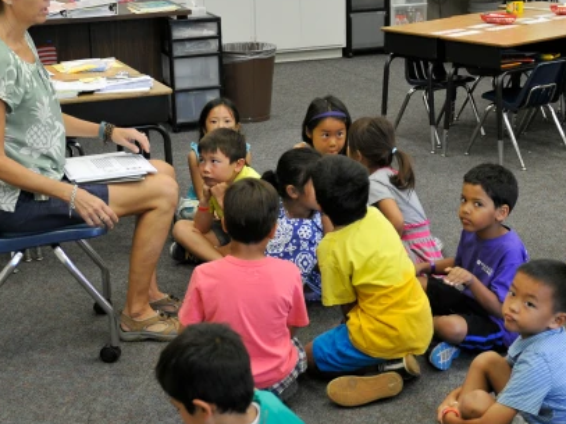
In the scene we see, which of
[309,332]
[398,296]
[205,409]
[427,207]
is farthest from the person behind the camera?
[427,207]

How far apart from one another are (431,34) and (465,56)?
247 mm

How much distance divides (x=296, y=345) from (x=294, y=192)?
59 cm

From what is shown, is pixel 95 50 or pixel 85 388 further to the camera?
pixel 95 50

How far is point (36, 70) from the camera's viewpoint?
3149 mm

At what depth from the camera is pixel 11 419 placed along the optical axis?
2979mm

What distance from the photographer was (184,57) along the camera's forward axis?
6179 millimetres

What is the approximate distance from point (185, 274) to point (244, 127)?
8.00 feet

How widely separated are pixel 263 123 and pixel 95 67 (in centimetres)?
205

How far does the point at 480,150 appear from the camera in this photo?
225 inches

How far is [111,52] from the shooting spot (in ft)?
20.7

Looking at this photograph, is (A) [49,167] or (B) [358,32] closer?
(A) [49,167]

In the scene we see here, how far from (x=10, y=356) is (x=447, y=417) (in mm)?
1529

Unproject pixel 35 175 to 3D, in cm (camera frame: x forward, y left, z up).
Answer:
(302, 73, 11)

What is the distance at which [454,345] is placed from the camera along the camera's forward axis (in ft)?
10.5

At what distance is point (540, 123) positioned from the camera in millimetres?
6381

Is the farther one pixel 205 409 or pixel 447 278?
pixel 447 278

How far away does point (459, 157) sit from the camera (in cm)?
556

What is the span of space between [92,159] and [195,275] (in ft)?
3.19

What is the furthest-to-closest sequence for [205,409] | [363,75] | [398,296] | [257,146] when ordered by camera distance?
[363,75], [257,146], [398,296], [205,409]

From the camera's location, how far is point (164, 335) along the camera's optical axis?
135 inches

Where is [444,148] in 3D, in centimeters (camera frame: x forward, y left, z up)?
(567, -90, 36)

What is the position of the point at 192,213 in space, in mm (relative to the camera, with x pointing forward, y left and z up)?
(4203, 370, -5)
